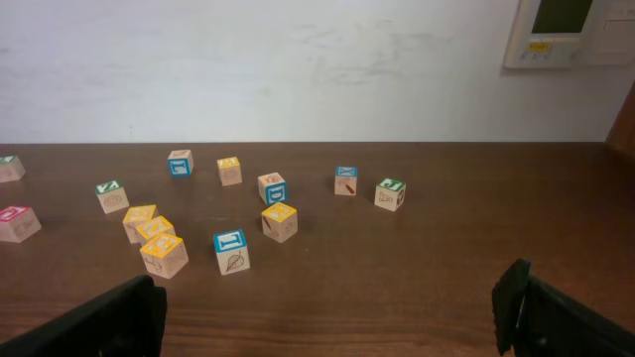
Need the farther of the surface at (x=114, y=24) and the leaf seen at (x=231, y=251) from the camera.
surface at (x=114, y=24)
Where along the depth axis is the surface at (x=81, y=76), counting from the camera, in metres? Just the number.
0.570
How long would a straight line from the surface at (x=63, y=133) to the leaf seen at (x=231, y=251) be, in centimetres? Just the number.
53.6
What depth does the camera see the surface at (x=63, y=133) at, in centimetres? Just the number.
62.6
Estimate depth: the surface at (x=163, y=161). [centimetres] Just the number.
56.4
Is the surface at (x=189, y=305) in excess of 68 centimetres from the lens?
no
